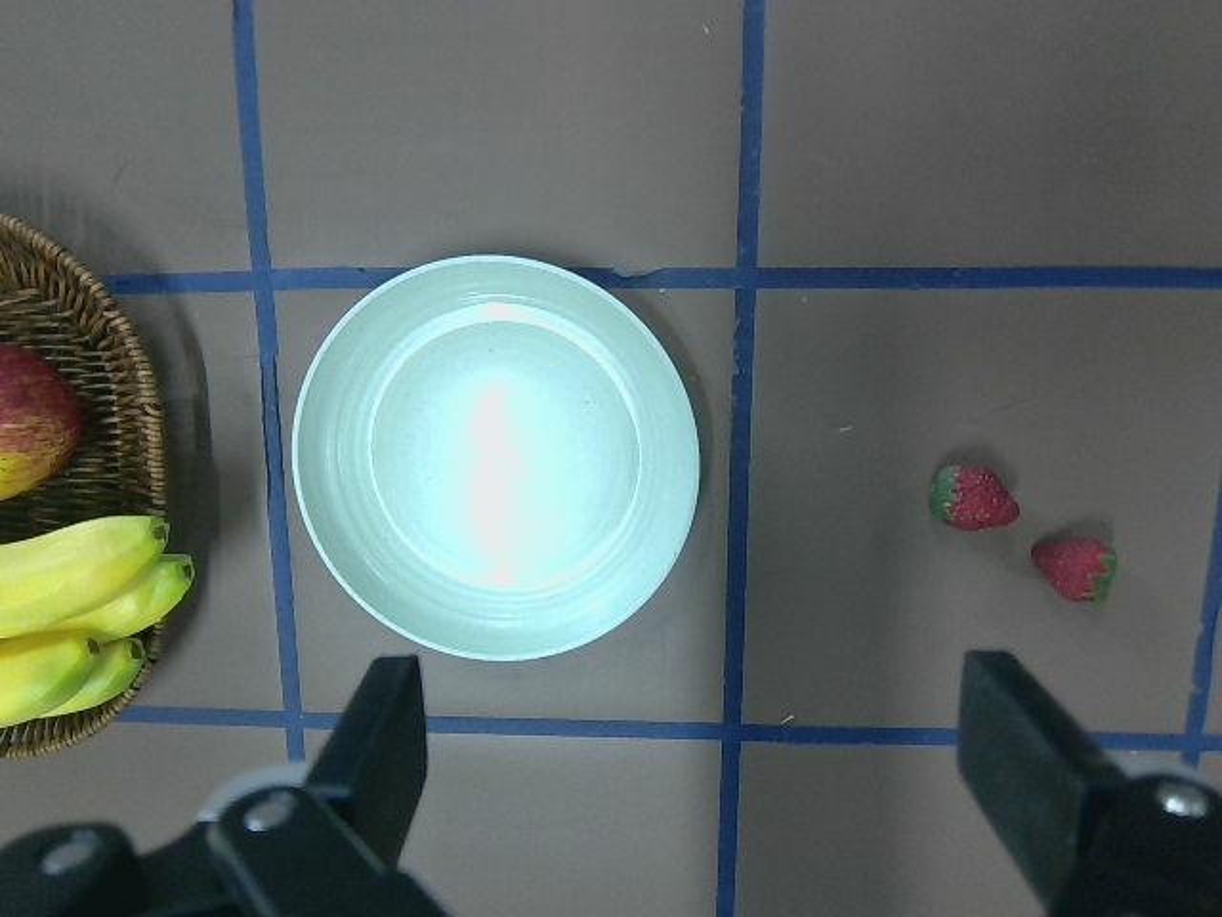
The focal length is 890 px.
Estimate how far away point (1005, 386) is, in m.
0.428
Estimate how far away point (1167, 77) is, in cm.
39.9
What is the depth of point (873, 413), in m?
0.434
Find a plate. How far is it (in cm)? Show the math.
Pixel: (499, 453)
Edge pixels: (293, 458), (697, 458)
Size in pixels = 697 - 293 = 404 px
True size ~ 19.4 cm
Depth = focal length * true size / size in pixels = 890 * 19.4 / 404 = 42.7 cm
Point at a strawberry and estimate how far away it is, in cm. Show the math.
Pixel: (969, 497)
Edge pixels: (974, 467), (974, 530)
Size in pixels = 530 - 467 = 63 px
True size ~ 2.9 cm
Depth = focal length * true size / size in pixels = 890 * 2.9 / 63 = 41.0 cm
